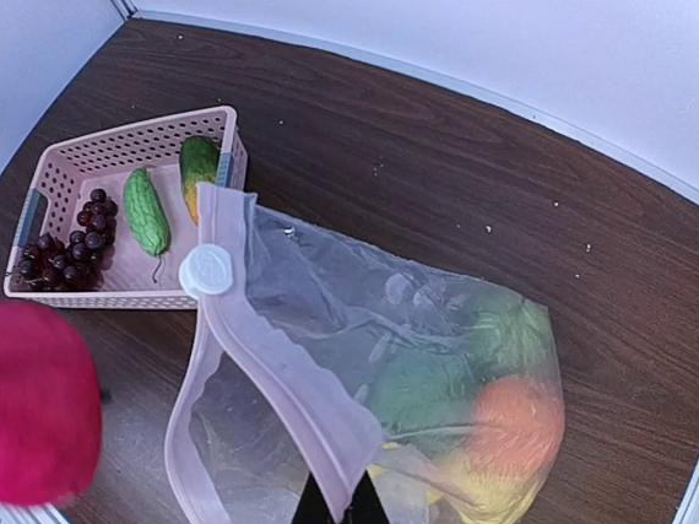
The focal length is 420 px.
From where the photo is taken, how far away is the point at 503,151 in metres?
0.442

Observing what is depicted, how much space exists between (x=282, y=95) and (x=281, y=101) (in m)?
0.011

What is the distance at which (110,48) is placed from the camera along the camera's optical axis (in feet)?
2.073

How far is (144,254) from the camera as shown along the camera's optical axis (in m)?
0.450

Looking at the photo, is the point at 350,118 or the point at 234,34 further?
the point at 234,34

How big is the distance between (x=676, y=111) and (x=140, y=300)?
1.970 feet

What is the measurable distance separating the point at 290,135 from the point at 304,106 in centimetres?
4.8

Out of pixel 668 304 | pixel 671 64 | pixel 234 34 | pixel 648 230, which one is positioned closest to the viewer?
pixel 671 64

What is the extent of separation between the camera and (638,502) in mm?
297

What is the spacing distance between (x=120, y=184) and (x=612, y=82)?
2.022 ft

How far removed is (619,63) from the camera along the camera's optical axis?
0.339 meters

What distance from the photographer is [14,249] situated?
0.388 metres

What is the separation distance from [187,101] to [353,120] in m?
0.252

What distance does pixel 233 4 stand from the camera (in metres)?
0.554

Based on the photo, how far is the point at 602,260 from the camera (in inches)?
15.14

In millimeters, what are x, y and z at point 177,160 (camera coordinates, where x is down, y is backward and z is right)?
(-129, -486, -218)

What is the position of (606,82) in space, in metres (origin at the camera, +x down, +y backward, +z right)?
(-0.195, -0.370, 0.286)

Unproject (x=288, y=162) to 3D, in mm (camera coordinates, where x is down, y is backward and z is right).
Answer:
(-115, -472, -70)

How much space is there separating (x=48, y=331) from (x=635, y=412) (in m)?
0.459

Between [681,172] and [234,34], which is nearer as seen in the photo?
[681,172]

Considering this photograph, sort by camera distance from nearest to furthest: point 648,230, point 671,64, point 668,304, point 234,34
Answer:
1. point 671,64
2. point 668,304
3. point 648,230
4. point 234,34

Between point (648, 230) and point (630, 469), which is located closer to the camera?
point (630, 469)

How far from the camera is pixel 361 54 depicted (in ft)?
1.708
